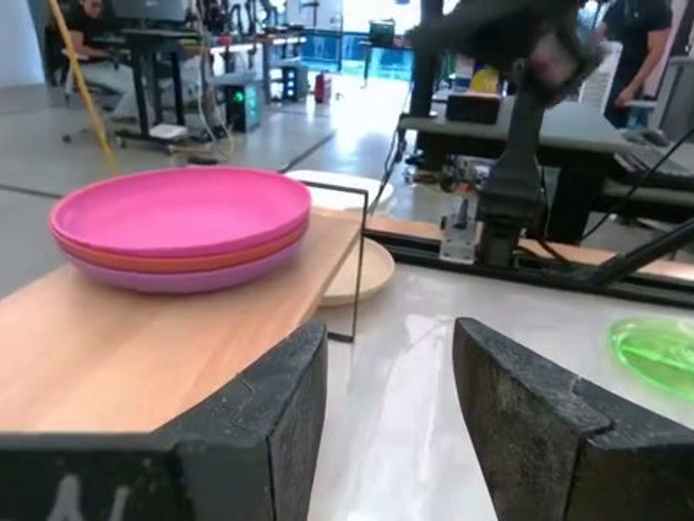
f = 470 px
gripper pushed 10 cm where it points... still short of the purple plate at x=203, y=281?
Yes.
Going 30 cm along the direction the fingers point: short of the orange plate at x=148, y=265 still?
No.
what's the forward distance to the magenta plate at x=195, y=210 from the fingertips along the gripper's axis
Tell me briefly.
29.6 cm ahead.
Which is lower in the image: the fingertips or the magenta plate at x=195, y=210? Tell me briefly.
The fingertips are lower in the image.
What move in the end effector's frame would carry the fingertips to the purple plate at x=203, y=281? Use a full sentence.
Go 11.0 cm to the left, 6.2 cm down and 19.6 cm forward.
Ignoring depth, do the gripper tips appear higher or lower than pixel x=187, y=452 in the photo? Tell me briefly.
In the photo, the gripper tips appear higher than pixel x=187, y=452.
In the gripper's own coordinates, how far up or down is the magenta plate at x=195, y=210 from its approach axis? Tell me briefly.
Move 3.7 cm down.
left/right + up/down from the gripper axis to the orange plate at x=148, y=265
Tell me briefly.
Shift 14.0 cm to the left and 4.7 cm down.
